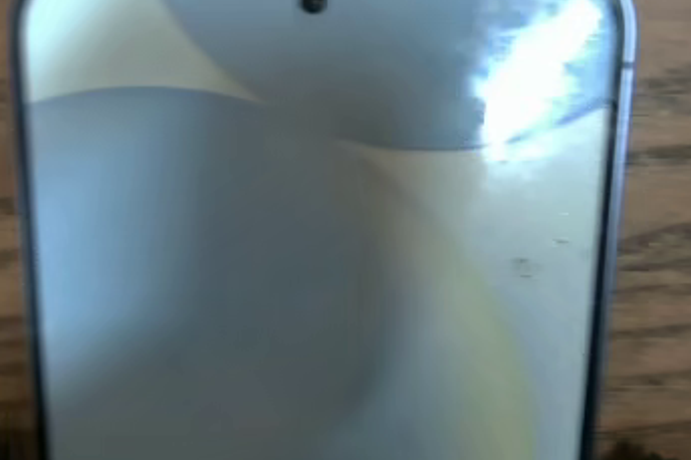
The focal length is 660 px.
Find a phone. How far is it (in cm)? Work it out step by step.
Position in the image: (324, 123)
Edges: (29, 289), (607, 289)
Size in pixels = 607 - 29 = 578 px
Actual size ≈ 8.0 cm
Depth = focal length * actual size / size in pixels = 660 * 8.0 / 578 = 9.1 cm
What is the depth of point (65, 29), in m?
0.08
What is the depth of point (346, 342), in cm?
9.0
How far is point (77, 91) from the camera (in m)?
0.09
